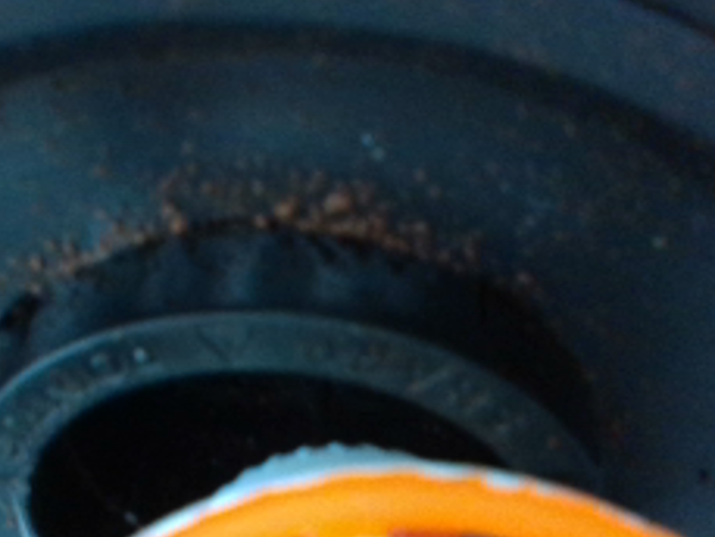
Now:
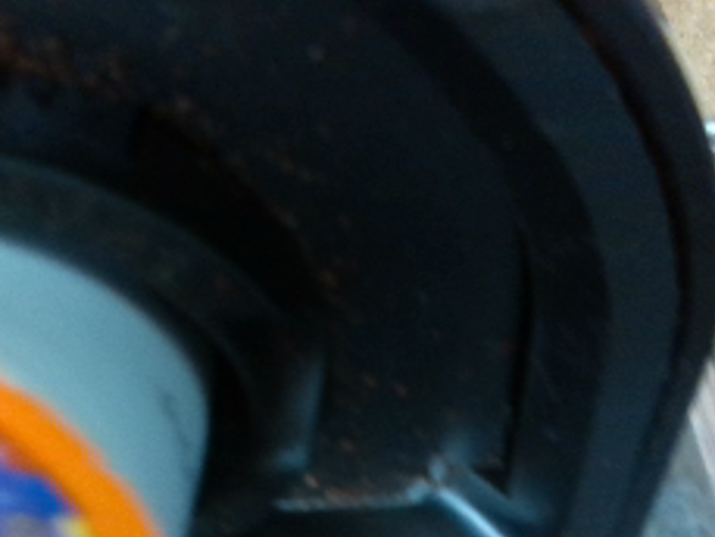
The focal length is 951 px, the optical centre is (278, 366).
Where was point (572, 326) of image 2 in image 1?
out of view
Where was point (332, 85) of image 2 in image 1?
[666, 268]
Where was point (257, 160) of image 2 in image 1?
[576, 325]
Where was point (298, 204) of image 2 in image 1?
[603, 362]
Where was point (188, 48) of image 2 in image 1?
[542, 234]
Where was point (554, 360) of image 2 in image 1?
out of view
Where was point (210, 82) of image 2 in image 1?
[553, 261]
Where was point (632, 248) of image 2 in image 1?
out of view
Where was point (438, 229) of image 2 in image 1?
out of view
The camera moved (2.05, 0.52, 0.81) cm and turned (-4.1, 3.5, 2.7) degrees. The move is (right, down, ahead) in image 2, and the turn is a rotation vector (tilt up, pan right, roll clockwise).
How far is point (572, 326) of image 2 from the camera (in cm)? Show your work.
Match in image 1: out of view, so can't triangulate
Depth ≈ 7.3 cm
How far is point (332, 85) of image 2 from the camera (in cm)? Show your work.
Match in image 1: (666, 268)
Lens distortion: small
With the camera's turn undone = (666, 268) rotated by (4.1, -3.5, -2.7) degrees = (597, 185)
Disparity in x = 597 - 332 = 265 px
Pixels from centre = 597 - 278 = 319 px
Depth = (focal length × move right - pixels from centre × move ahead) / disparity = (951 × 2.05 - 319 × 0.81) / 265 = (1949.55 - 258.39) / 265 = 1691.16 / 265 = 6.4 cm
